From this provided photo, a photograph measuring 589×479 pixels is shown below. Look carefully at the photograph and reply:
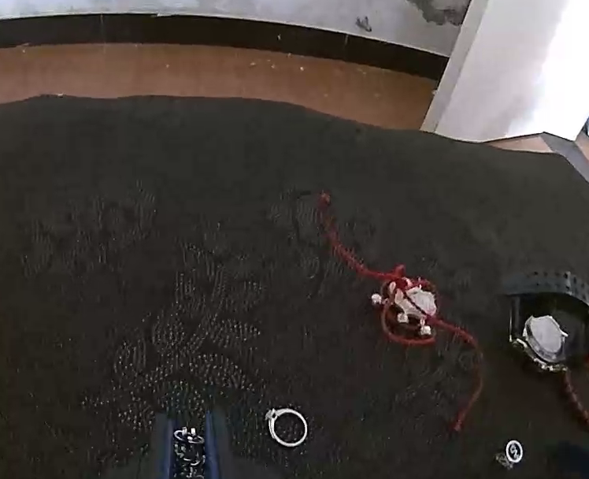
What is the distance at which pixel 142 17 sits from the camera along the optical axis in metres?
1.358

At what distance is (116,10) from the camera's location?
1.323 m

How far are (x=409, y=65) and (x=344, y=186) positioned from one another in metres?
1.486

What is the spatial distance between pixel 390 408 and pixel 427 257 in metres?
0.126

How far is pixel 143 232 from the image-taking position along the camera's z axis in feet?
0.945

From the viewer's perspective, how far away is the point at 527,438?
0.847 ft

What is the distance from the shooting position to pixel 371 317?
288 mm

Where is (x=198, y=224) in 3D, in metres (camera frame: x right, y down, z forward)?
(-0.061, -0.010, 0.303)

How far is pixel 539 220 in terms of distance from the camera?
425 millimetres

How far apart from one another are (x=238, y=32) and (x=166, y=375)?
1452 mm

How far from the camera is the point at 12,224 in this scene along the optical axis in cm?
26.6

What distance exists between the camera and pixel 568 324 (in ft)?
1.112

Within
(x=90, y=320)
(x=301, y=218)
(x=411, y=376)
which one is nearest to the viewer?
(x=90, y=320)

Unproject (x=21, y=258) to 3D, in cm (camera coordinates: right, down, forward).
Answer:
(-15.8, 0.8, 25.0)

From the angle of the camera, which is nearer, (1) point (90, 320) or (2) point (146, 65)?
(1) point (90, 320)

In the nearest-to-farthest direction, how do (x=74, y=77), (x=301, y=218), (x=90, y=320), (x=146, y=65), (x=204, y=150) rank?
(x=90, y=320)
(x=301, y=218)
(x=204, y=150)
(x=74, y=77)
(x=146, y=65)

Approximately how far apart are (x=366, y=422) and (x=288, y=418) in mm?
43

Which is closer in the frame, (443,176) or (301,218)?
(301,218)

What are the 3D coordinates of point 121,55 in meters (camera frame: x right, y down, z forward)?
(-0.498, -0.583, 1.347)

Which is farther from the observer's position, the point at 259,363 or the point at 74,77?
the point at 74,77

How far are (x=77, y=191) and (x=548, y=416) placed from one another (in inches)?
13.72

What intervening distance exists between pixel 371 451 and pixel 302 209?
171 mm

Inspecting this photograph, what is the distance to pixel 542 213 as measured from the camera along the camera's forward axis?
1.434 feet
